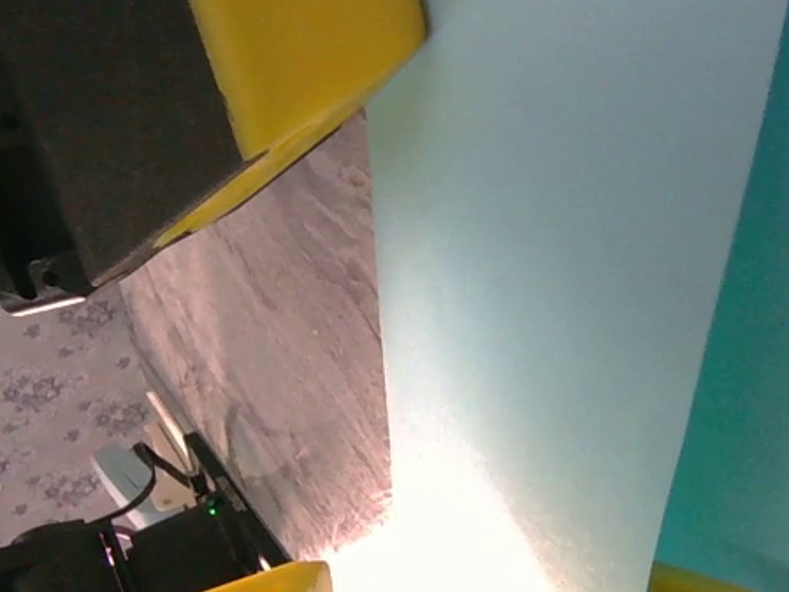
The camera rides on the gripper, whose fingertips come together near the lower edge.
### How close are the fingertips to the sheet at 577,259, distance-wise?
5.1 cm.

